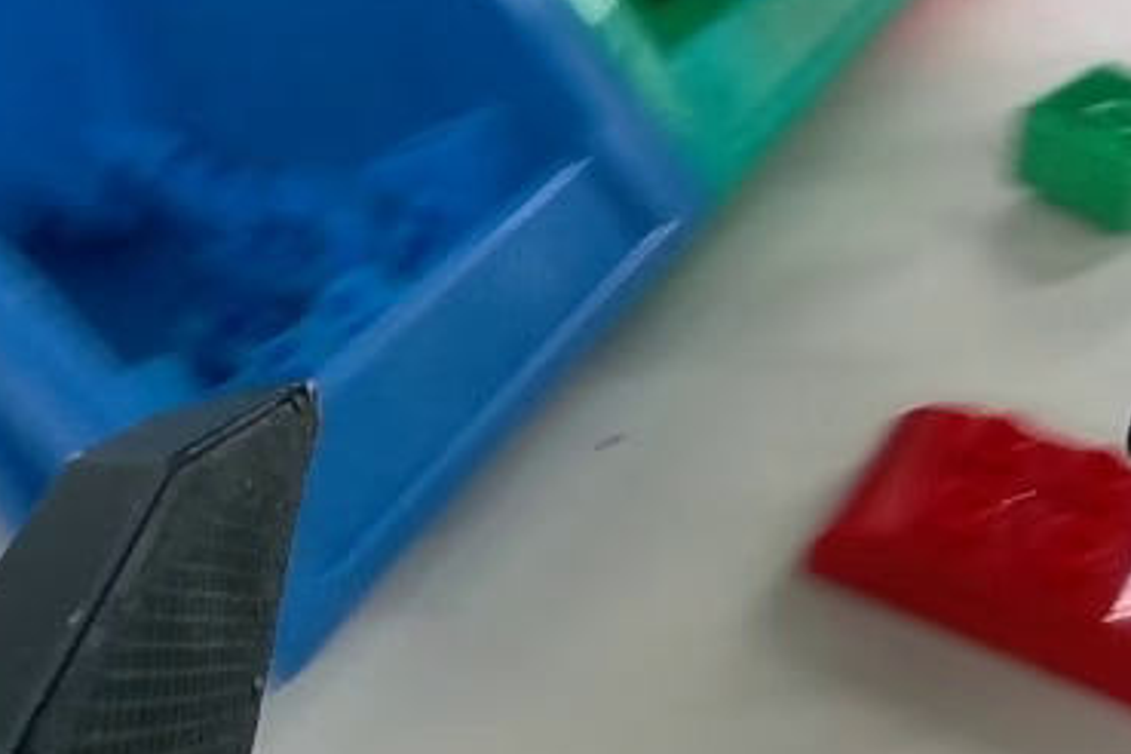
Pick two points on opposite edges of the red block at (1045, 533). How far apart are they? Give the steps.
Physical span ≈ 3.4 cm
Edge pixels: (998, 648), (1082, 447)
Span in pixels = √((1082 - 998)² + (648 - 447)²) = 218 px
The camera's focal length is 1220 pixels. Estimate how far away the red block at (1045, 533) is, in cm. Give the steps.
Depth = focal length · physical span / span in pixels = 1220 · 3.4 / 218 = 19.0 cm
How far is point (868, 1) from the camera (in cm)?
28.7
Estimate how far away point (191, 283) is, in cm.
25.4
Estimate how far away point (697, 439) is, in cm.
21.1
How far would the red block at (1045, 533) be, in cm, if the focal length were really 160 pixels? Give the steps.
Depth = focal length · physical span / span in pixels = 160 · 3.4 / 218 = 2.5 cm
